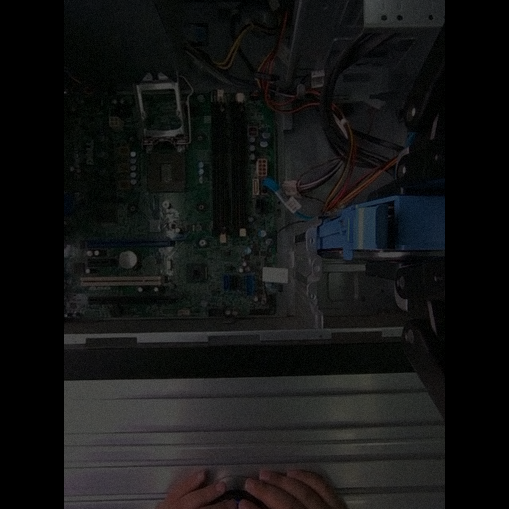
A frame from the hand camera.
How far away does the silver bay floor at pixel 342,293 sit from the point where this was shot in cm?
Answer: 36.4
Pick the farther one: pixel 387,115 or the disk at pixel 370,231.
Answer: pixel 387,115
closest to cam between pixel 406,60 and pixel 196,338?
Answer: pixel 196,338
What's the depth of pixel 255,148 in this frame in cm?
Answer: 34.3
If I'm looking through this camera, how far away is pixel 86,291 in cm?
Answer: 34.5
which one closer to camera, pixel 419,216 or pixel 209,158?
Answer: pixel 419,216
